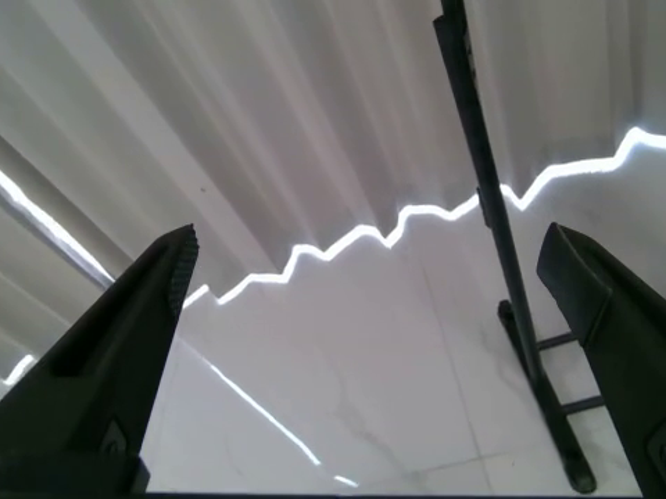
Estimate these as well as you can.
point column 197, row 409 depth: 1.18 meters.
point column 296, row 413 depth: 1.06 meters.
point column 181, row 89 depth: 1.12 meters.
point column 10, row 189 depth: 1.22 meters.
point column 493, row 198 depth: 0.58 meters.
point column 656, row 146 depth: 1.19 meters.
